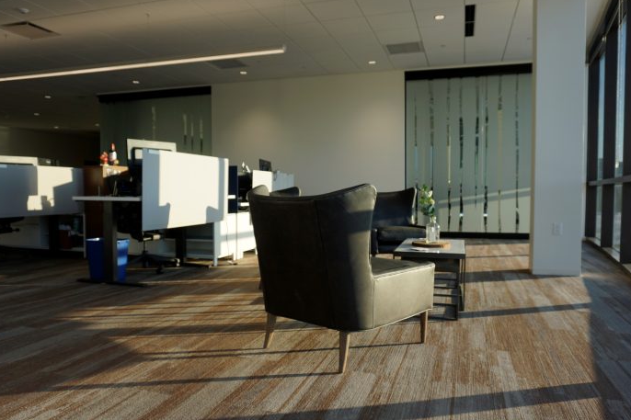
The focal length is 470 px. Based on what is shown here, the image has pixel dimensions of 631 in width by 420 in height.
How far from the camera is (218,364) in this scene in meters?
2.43

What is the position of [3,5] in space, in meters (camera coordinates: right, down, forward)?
(-3.76, -2.47, 5.61)

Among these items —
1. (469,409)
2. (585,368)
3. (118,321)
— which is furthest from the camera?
(118,321)

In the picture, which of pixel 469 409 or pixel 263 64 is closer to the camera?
pixel 469 409

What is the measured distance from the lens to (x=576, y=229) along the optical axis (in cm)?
481

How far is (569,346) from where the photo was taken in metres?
2.68

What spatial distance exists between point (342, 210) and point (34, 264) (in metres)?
5.20

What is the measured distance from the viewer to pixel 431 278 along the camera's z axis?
8.93ft

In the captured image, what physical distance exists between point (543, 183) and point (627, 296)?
144 cm

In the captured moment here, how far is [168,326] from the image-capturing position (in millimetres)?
3120

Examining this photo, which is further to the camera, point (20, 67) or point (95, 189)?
point (20, 67)

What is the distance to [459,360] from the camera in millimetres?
2469

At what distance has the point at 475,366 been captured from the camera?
2393 millimetres

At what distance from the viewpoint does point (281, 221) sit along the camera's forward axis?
2.31 metres

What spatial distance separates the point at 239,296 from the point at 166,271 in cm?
157

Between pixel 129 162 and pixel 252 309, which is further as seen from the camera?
pixel 129 162

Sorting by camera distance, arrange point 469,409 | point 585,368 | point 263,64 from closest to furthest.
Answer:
point 469,409
point 585,368
point 263,64

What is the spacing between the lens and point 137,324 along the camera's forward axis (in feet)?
10.4

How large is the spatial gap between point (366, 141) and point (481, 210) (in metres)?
2.51

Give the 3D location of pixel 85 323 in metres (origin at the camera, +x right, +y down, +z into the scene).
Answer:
(-1.59, 0.78, 3.20)

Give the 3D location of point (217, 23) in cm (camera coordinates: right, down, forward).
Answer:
(-133, -253, 634)

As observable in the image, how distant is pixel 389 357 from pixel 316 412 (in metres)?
0.73

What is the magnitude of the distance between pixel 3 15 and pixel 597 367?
724cm
